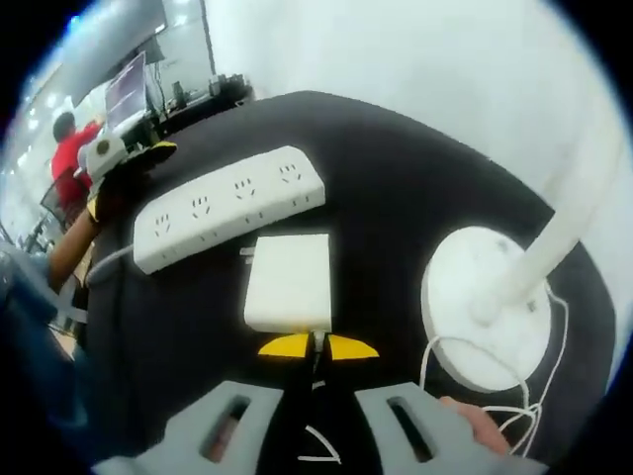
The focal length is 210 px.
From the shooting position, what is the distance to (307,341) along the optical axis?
0.098m

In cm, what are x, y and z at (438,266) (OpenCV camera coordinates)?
(9.0, 2.0, 13.6)

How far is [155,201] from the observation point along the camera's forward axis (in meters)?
0.185

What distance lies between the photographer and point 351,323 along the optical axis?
12.9 cm

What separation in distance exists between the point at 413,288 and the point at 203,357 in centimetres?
16.2

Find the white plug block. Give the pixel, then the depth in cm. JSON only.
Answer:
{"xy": [288, 281], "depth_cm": 12.6}

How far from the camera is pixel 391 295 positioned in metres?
0.140

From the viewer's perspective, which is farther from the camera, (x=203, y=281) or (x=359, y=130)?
(x=359, y=130)

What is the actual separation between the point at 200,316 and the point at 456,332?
182 millimetres

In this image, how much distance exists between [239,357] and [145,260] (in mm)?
127

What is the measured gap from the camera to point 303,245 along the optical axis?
141 millimetres

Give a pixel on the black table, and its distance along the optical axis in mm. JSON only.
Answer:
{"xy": [415, 178], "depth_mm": 229}

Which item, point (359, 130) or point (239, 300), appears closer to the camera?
point (239, 300)

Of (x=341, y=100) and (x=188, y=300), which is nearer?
(x=188, y=300)

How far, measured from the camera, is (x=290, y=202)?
0.183 metres

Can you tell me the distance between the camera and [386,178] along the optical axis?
22.9cm

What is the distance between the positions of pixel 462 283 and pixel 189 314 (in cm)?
20.9

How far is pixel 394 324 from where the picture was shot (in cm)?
12.6

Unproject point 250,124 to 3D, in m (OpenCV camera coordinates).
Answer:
(-0.149, -0.258, 0.399)
